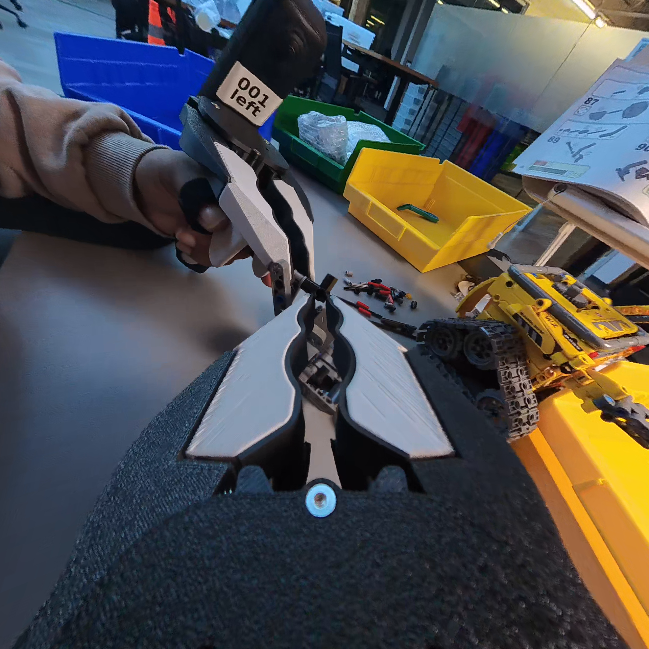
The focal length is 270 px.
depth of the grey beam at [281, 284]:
0.14 m
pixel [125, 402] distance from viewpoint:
0.18 m
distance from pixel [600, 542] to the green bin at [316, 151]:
0.63 m
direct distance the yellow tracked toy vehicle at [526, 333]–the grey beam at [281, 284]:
0.20 m
